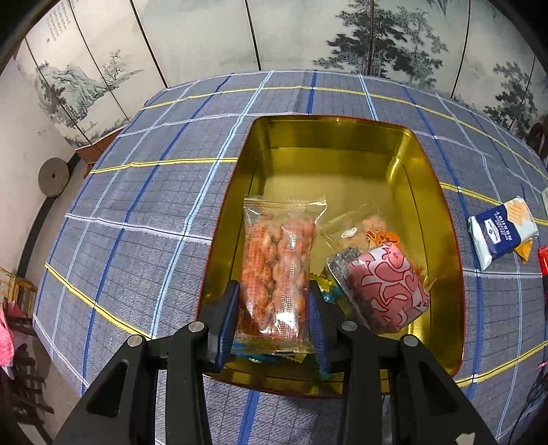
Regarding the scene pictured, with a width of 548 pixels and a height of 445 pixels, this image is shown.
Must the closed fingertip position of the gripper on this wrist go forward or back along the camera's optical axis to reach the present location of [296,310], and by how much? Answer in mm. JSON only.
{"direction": "back", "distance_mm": 28}

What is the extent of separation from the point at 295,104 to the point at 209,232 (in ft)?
0.821

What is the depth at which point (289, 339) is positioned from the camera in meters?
0.098

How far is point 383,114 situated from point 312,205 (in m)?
0.260

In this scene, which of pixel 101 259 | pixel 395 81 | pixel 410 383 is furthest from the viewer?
pixel 395 81

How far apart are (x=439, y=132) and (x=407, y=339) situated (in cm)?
35.5

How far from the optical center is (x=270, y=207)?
132mm

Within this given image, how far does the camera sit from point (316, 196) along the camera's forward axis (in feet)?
0.667

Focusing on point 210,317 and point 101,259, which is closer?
point 210,317

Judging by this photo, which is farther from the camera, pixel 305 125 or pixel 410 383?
pixel 305 125

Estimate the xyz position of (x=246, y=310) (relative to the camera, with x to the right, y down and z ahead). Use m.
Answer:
(-0.014, 0.041, 0.104)

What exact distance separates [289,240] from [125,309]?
7.28 inches

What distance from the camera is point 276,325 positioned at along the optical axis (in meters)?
0.100

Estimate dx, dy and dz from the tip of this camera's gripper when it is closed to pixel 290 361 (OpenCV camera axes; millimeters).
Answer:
(13, 61, 4)

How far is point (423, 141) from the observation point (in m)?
0.230

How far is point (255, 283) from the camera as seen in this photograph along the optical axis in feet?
0.357

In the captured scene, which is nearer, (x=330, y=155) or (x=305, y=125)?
(x=305, y=125)

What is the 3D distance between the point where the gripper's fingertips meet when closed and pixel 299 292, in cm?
2.9

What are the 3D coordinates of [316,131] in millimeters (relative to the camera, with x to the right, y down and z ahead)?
(47, -111, 208)

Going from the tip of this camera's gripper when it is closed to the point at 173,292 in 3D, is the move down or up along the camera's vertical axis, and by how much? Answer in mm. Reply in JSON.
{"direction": "down", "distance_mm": 20}

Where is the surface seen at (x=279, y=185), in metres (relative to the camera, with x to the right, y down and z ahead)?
(0.007, -0.050, 0.217)

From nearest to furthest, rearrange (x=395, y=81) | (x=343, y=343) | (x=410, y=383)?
(x=410, y=383), (x=343, y=343), (x=395, y=81)

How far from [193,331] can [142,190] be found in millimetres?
248

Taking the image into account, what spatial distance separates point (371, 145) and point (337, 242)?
0.425ft

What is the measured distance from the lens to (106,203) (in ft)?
0.819

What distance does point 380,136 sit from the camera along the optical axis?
0.635 feet

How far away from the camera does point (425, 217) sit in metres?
0.162
